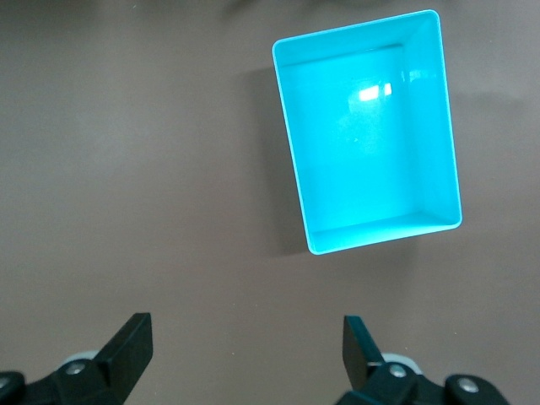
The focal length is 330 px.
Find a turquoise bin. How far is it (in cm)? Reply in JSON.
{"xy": [364, 92], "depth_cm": 56.6}
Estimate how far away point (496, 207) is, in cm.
59.7
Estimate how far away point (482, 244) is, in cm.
60.7
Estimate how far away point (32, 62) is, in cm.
55.7
